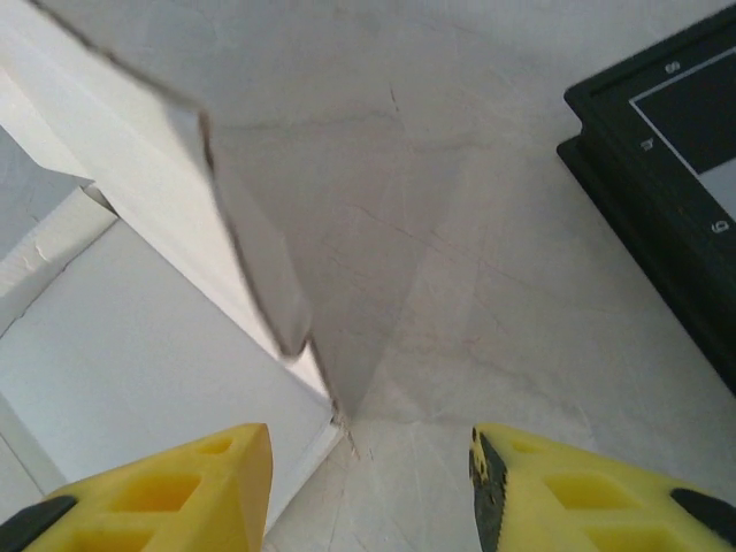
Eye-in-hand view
depth of point (70,444) relative to point (610,291), how much more 5.8 cm
How far away does point (63,344) sit from the point where this was shot? 27.9 cm
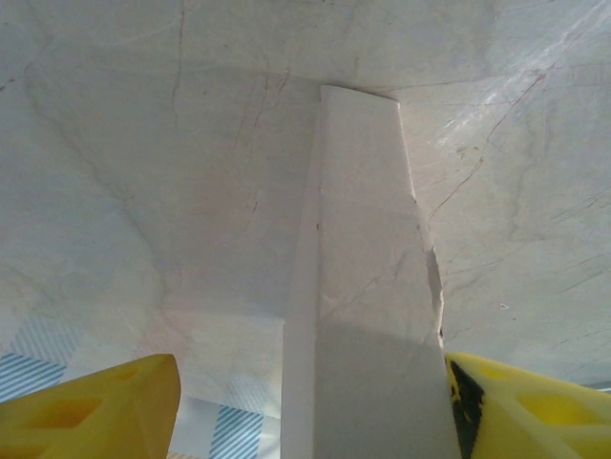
depth of point (124,236) relative to point (419,305), how much more 14.6 cm
How far away does point (533,395) sit from the point where this was shot? 6.9 cm
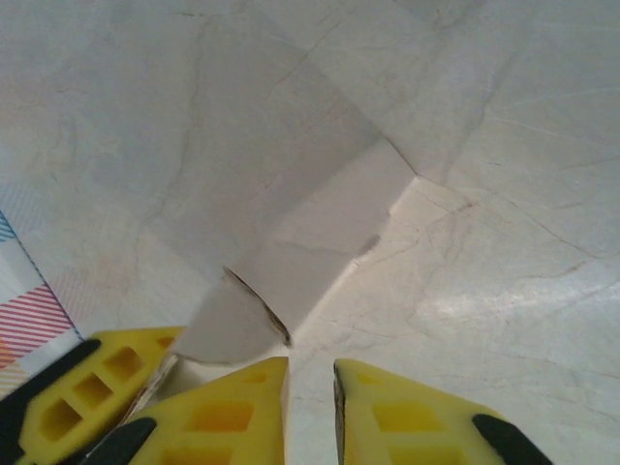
depth of point (524,236) relative to point (21,411), how much more 6.5 cm
How far away does point (189,294) sit from the point where this was shot? 36.7 cm
